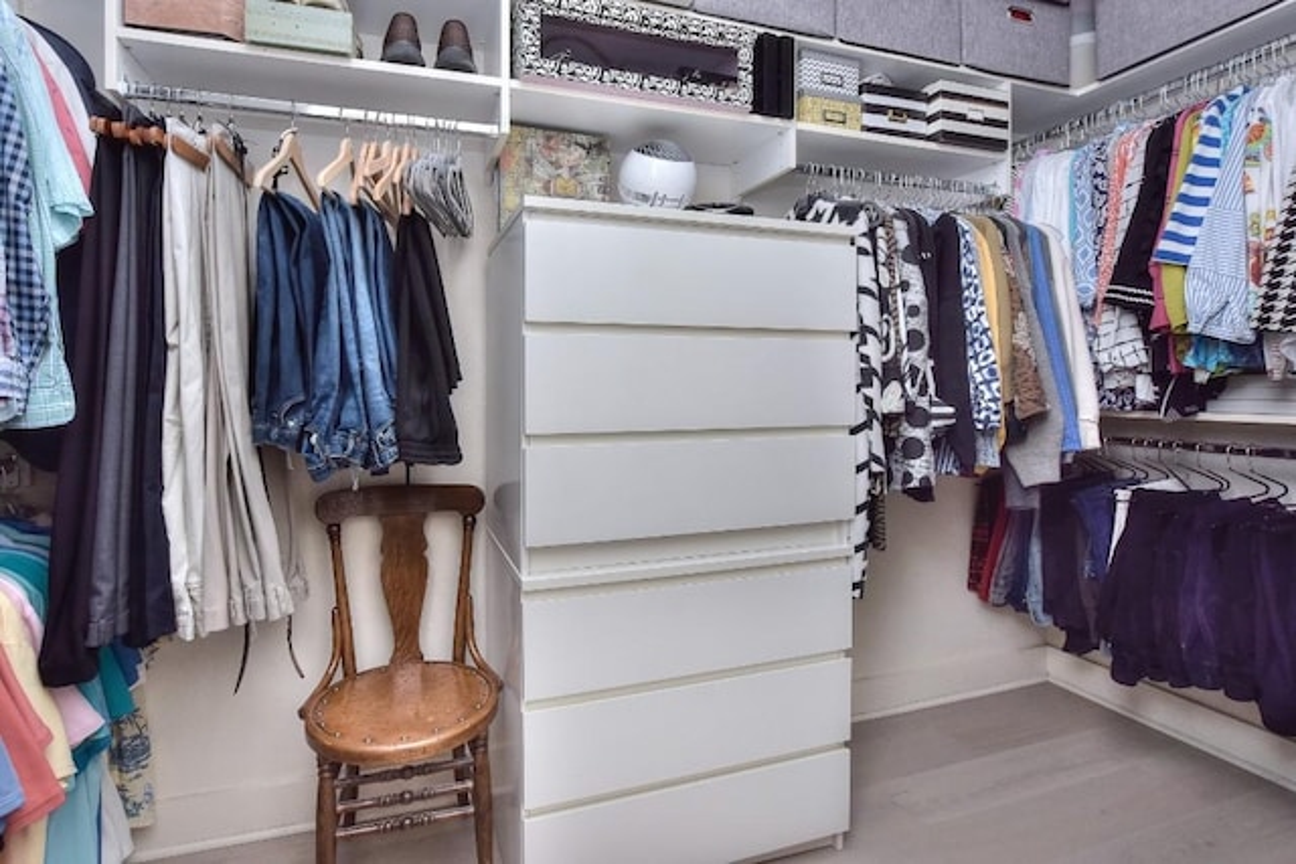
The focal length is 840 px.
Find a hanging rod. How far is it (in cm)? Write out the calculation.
Location: (300, 110)
Opposite edges: (118, 90), (499, 130)
Apparent size = √((499 - 118)² + (130 - 90)²) = 383 px
Real size ≈ 81.9 cm
Depth = focal length × real size / apparent size = 840 × 81.9 / 383 = 179.6 cm
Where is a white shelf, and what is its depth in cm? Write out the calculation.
Location: (738, 134)
Opposite edges: (511, 102), (1001, 162)
Apparent size = √((1001 - 511)² + (162 - 102)²) = 494 px
Real size ≈ 131.1 cm
Depth = focal length × real size / apparent size = 840 × 131.1 / 494 = 222.9 cm
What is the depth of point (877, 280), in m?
2.037
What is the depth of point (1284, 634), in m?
1.958
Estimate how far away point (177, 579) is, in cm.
155.0
